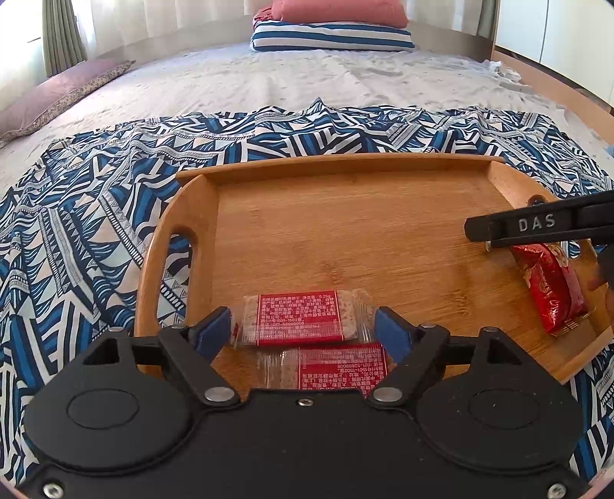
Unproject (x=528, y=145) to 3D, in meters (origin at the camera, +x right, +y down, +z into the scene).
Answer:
(0.391, -0.168, 0.366)

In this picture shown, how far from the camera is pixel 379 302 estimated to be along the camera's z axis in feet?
0.579

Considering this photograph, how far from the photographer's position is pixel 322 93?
48.1 cm

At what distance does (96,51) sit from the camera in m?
0.939

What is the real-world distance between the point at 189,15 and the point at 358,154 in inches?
53.71

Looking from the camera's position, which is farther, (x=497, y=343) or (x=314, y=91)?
(x=314, y=91)

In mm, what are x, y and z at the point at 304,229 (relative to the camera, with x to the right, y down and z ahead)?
(-1, -9, 221)

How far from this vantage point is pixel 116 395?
0.050m

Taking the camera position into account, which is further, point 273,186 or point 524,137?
point 524,137

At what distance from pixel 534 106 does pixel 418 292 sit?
839mm

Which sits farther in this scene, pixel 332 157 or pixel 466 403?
pixel 332 157

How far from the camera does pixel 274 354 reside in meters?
0.146

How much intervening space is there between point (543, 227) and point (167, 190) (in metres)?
0.307

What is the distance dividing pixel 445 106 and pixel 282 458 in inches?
23.51

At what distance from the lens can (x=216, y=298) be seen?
0.580 ft

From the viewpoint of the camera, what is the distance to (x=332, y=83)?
534 mm

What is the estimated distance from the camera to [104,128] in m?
0.433

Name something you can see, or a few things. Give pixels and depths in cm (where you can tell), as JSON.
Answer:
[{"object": "like packet", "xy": [338, 368], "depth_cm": 13.7}, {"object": "wooden tray", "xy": [345, 163], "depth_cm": 26.4}, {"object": "mauve pillow", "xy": [57, 96]}, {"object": "red label", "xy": [299, 316], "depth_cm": 15.9}, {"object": "striped pillow", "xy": [329, 37], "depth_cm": 85.0}, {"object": "red packet", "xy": [548, 284], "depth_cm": 14.7}]
